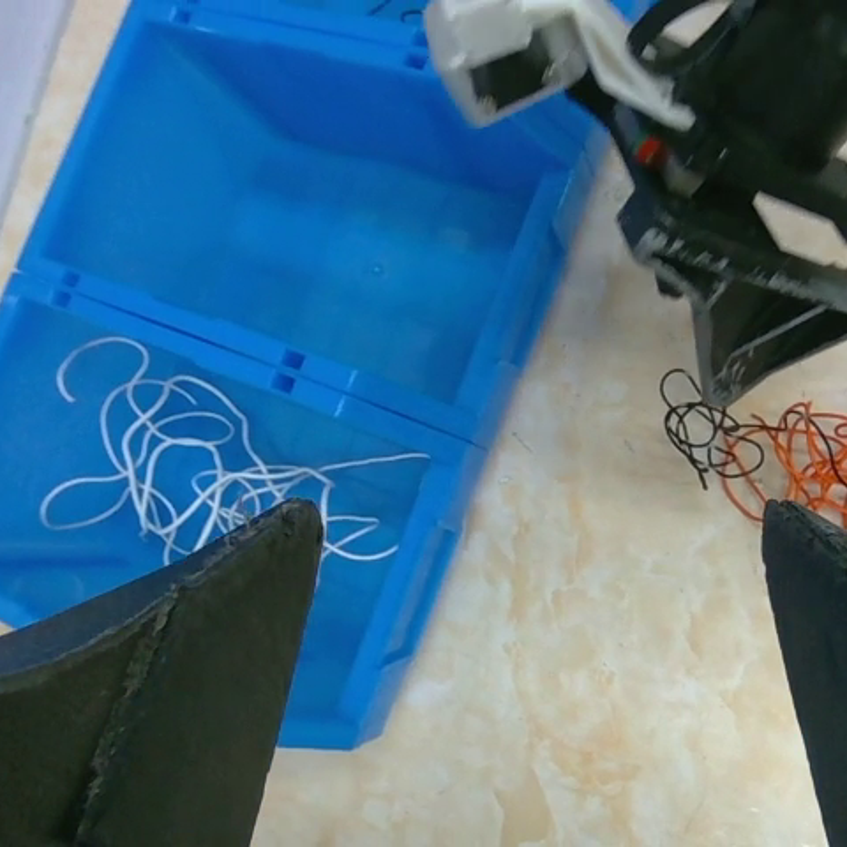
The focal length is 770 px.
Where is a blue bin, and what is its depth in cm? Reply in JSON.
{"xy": [284, 207], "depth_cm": 47.2}
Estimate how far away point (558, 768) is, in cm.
37.7
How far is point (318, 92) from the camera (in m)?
0.391
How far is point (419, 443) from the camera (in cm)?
34.2
